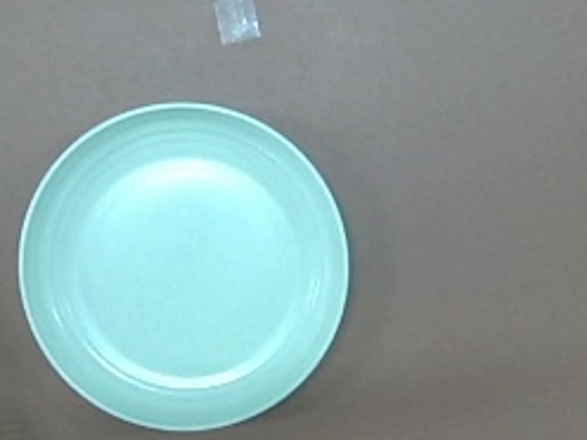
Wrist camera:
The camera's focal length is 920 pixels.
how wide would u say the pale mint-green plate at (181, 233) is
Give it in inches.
In reality, the pale mint-green plate at (181, 233) is 7.7 inches wide.
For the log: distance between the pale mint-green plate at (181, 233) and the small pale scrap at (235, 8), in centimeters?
The pale mint-green plate at (181, 233) and the small pale scrap at (235, 8) sit about 14.0 centimeters from each other.
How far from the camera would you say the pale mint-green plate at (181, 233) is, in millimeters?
From where the picture was taken, the pale mint-green plate at (181, 233) is about 568 millimeters away.
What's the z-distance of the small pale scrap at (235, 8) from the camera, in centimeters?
The camera sees the small pale scrap at (235, 8) at a depth of 55.5 centimeters.
